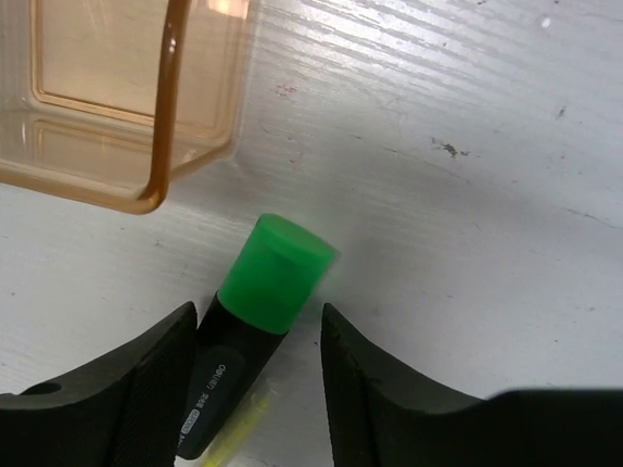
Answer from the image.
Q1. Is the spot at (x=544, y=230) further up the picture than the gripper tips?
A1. Yes.

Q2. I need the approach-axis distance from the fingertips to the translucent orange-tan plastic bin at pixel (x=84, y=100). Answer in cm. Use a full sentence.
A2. The fingertips would come level with the translucent orange-tan plastic bin at pixel (x=84, y=100) after a forward move of 4.6 cm.

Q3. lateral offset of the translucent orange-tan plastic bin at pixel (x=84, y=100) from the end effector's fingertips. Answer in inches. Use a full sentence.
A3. I need to move sideways to line up with the translucent orange-tan plastic bin at pixel (x=84, y=100), and the move is 2.2 in to the left.

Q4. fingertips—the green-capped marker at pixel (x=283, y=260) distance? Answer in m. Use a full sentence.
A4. The distance separating the green-capped marker at pixel (x=283, y=260) from the fingertips is 0.028 m.

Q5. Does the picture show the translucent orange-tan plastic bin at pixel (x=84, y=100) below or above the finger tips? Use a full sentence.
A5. The translucent orange-tan plastic bin at pixel (x=84, y=100) appears above the finger tips in the picture.

